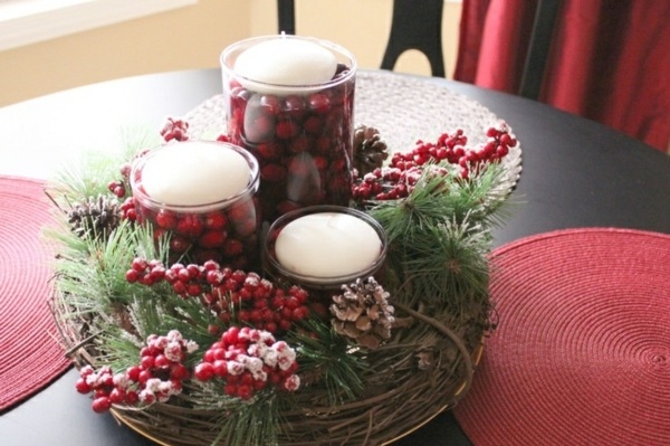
In reality, the cluster of red berries at 229,292 is 4.3cm wide.
The pine cone at 363,313 is approximately 3.9cm in width.
The estimated depth of the cluster of red berries at 229,292 from the camera is 80.1cm.
The segment joining the pine needle sprig at 328,362 and the pine cone at 363,313 has a length of 4.0cm.
The object referred to as the cluster of red berries at 229,292 is roughly 12.4cm long.
